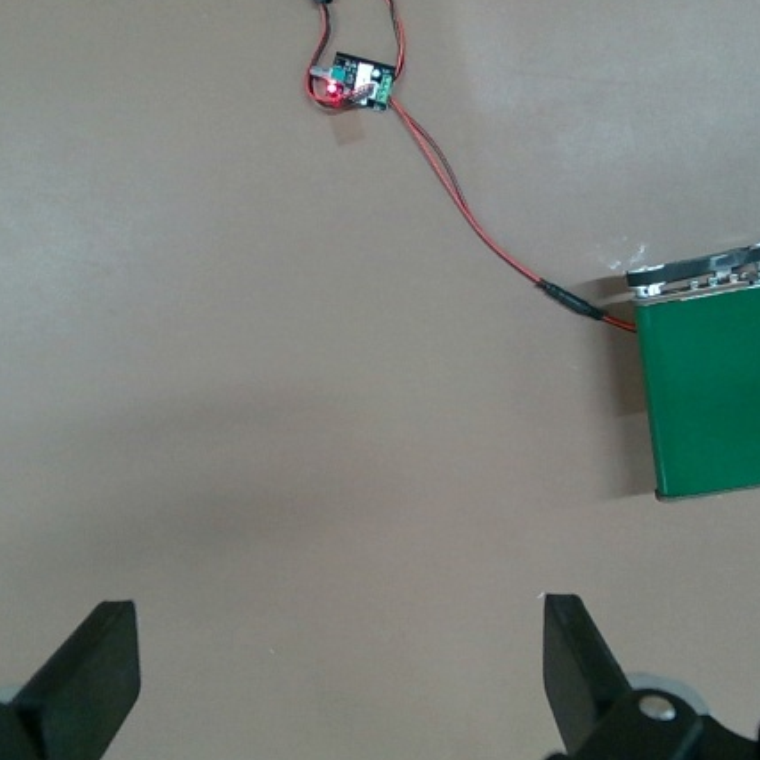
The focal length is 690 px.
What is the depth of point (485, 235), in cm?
56.2
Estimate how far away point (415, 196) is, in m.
0.561
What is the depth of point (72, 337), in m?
0.592
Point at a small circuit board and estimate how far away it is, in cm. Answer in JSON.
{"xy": [360, 79], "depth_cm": 53.7}
